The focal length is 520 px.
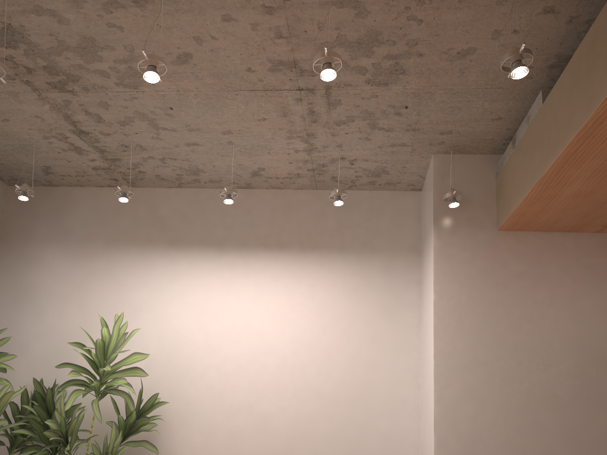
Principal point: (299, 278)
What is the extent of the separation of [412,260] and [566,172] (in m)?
1.82

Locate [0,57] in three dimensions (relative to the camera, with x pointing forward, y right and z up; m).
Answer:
(3.12, -1.79, 1.32)

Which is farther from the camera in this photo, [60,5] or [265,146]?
[265,146]

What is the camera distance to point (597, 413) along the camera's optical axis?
3.45m

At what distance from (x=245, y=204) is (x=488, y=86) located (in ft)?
7.85

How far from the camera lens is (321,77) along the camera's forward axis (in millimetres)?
2347

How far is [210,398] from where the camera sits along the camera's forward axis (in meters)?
4.44

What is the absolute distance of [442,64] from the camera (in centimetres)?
295

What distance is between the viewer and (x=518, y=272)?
3714 mm

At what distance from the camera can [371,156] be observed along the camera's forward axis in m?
4.08

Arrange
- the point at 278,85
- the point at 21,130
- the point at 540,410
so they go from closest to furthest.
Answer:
the point at 278,85 < the point at 540,410 < the point at 21,130

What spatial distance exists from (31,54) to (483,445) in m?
3.72

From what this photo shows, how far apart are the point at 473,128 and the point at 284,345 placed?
2.26 m

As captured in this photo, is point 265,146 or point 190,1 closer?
point 190,1

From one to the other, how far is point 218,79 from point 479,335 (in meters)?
2.42

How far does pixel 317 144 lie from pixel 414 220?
3.99 ft

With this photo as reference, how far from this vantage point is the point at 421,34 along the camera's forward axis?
2724mm

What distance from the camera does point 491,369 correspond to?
358 cm

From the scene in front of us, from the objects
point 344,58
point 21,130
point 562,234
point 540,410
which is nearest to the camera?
point 344,58

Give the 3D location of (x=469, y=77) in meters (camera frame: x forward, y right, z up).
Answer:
(3.05, 0.99, 1.17)

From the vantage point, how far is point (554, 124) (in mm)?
2727

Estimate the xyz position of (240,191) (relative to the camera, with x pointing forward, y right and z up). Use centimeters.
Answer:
(486, -55, 81)

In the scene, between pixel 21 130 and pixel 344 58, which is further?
pixel 21 130
